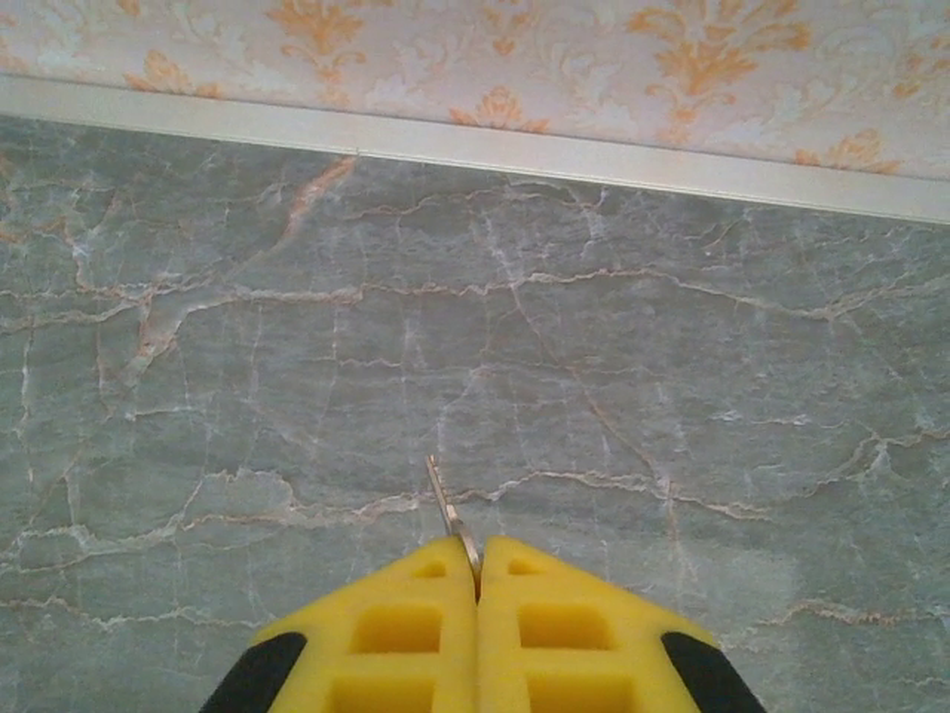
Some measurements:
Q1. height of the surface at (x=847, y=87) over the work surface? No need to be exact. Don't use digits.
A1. two centimetres

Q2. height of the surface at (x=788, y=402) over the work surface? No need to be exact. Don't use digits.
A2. zero centimetres

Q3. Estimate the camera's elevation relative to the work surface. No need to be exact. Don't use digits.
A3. seventeen centimetres

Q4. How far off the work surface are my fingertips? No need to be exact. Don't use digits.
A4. seven centimetres

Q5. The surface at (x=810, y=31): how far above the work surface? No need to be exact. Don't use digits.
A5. four centimetres

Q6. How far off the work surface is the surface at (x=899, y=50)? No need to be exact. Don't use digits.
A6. four centimetres

